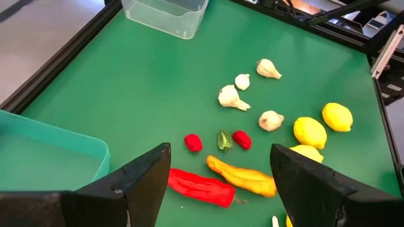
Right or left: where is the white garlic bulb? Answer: right
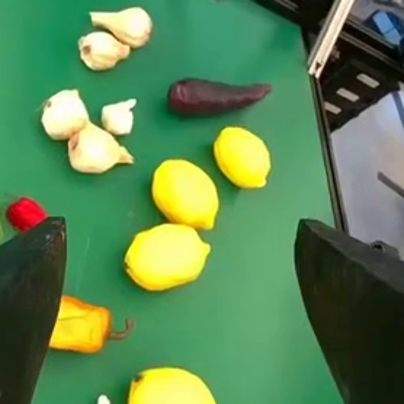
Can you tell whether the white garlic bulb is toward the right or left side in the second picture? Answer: left
